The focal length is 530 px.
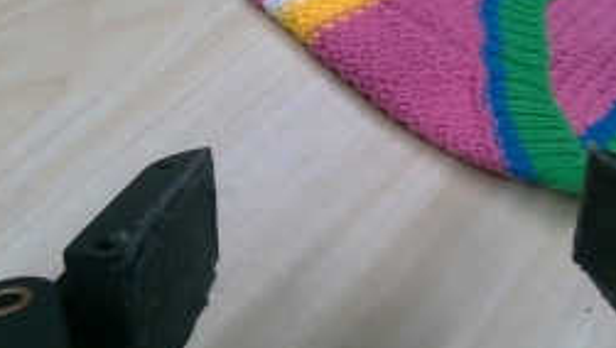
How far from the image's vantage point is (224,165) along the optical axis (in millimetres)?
147

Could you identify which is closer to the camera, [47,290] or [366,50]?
[47,290]

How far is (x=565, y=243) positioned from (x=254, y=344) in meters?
0.09

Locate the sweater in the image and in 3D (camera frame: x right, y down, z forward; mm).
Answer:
[519,15], at (71, -54, 173)

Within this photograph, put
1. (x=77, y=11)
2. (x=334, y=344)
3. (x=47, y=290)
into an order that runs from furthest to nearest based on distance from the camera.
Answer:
(x=77, y=11) > (x=334, y=344) > (x=47, y=290)

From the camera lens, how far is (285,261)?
5.35 inches

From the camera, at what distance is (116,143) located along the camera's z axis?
148mm

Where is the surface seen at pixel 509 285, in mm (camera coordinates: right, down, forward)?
(53, 29, 137)

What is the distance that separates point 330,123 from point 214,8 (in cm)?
5.6

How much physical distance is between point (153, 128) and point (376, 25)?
7.4cm

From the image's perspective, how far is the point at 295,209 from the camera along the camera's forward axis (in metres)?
0.14

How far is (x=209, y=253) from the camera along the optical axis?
0.10 meters

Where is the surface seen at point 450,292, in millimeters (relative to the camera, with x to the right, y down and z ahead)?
(36, 30, 135)

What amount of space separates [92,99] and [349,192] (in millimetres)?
77

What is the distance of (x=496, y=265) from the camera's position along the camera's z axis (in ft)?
0.46

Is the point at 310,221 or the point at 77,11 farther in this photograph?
the point at 77,11

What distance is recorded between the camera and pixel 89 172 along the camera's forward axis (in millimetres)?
143

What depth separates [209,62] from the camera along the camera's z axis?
16.3 centimetres
